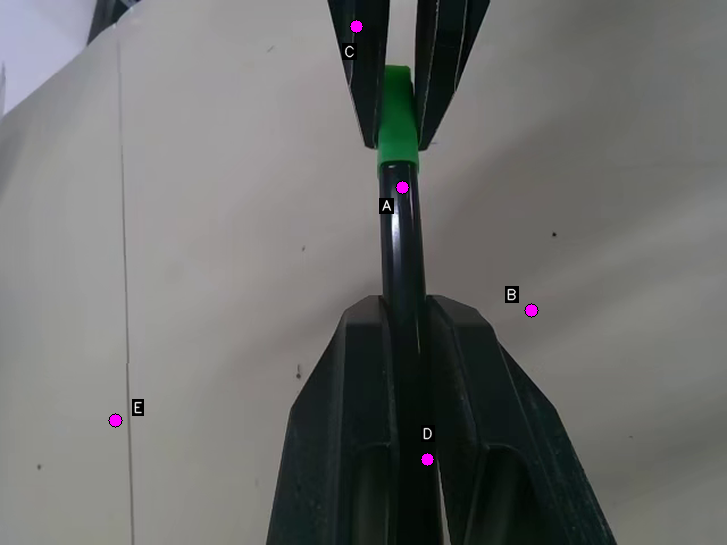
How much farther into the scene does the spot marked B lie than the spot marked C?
Something like 2.7 inches.
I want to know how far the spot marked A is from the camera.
The camera is 4.0 inches from the spot marked A.
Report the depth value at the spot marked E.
9.2 inches from the camera.
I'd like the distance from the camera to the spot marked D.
I'd say 3.1 inches.
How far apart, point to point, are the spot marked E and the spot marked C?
Roughly 9.2 inches in a straight line.
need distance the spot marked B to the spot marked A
My estimate is 3.2 inches.
